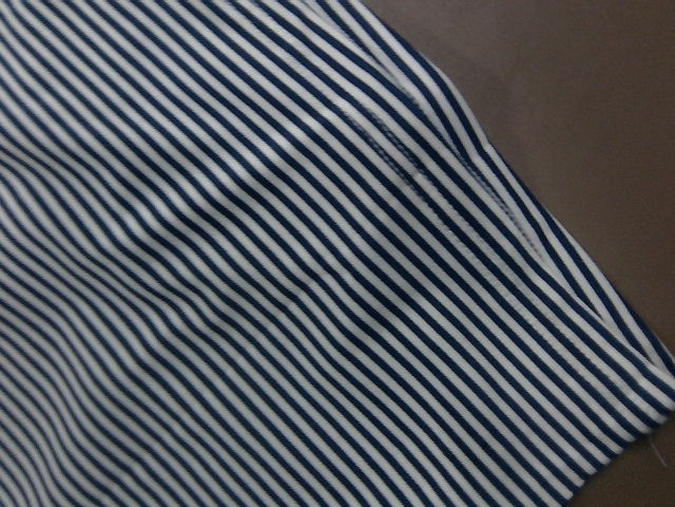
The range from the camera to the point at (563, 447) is 19 centimeters.
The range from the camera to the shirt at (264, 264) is 20 centimeters.
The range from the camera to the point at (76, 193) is 20 centimeters.
